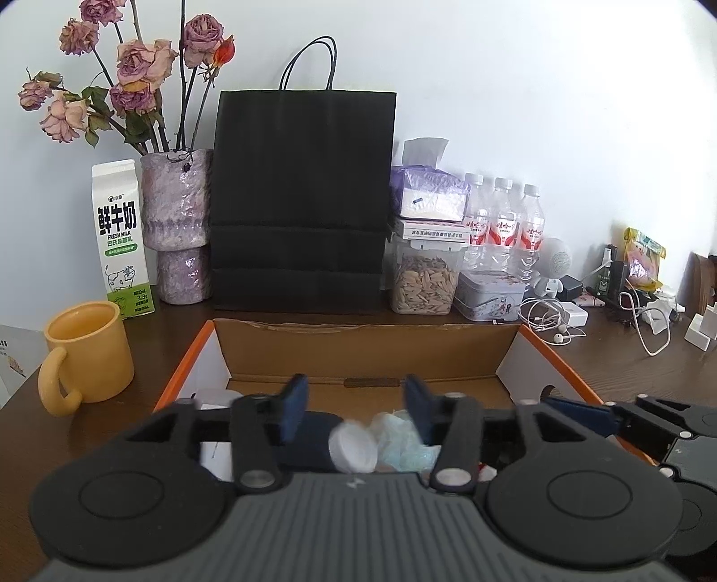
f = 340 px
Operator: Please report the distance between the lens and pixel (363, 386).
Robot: 0.337 m
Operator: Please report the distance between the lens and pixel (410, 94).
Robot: 0.490 m
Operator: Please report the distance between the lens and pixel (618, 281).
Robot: 0.589 m
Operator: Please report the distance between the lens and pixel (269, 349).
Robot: 0.319 m
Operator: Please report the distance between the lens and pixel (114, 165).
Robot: 0.360 m
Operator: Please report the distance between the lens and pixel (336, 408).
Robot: 0.306 m
